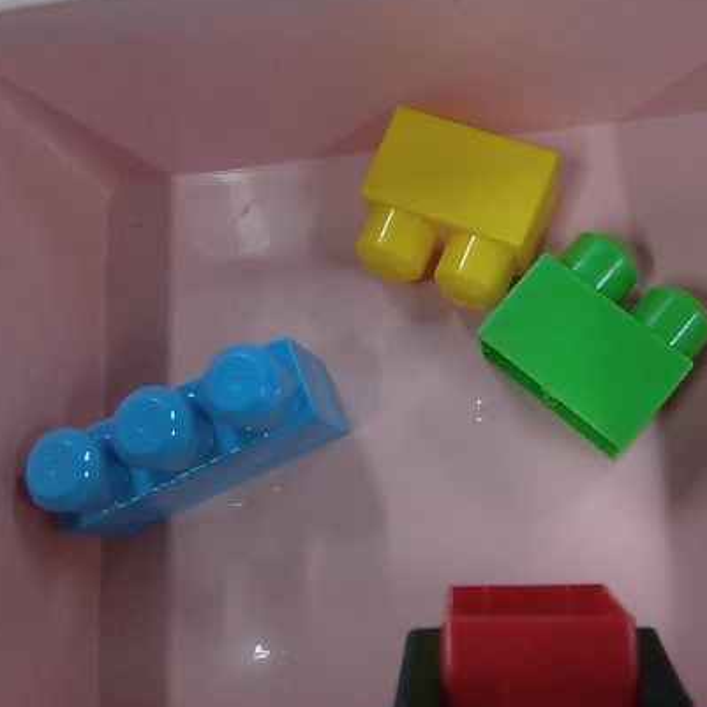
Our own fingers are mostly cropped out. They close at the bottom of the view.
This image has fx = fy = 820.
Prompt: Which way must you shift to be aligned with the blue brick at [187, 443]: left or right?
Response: Left.

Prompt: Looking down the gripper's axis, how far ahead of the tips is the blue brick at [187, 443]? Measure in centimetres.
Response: 9.9 centimetres.

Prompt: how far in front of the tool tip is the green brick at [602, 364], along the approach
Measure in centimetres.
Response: 11.7 centimetres.

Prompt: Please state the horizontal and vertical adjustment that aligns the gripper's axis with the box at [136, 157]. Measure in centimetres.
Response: Left by 14.4 centimetres; up by 12.8 centimetres.

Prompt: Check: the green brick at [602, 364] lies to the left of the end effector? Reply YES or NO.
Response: NO.

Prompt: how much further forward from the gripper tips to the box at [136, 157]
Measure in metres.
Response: 0.178 metres.

